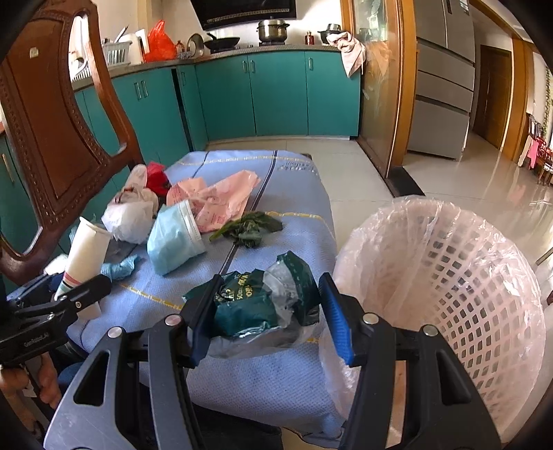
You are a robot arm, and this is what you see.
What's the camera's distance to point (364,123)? From the lens, point (364,123) is about 140.3cm away.
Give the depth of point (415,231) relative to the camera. The camera is separated from point (415,231) by 20.2cm.
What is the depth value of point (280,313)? Point (280,313) lies at roughly 9.0cm from the camera.
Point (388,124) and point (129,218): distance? The real-world distance between point (388,124) and point (129,218) is approximately 127.6cm.
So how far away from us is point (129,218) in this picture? The distance from the camera to point (129,218) is 20.9cm.
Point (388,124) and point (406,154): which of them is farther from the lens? Checking point (388,124) against point (406,154), the farther from the camera turns out to be point (406,154).
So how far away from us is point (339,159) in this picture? Point (339,159) sits 135.3cm from the camera.
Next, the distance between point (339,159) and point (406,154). Measured point to point, point (339,159) and point (406,154) are 68.9cm apart.
